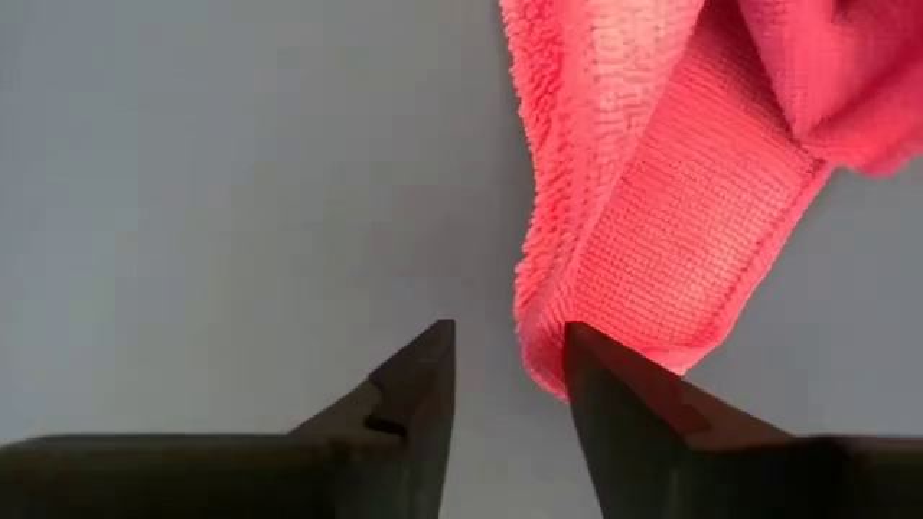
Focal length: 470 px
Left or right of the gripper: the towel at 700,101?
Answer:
right
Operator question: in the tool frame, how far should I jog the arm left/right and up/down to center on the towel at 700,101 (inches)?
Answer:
2.0 in right and 2.1 in up
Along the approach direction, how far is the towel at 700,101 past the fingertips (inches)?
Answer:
1.3 in
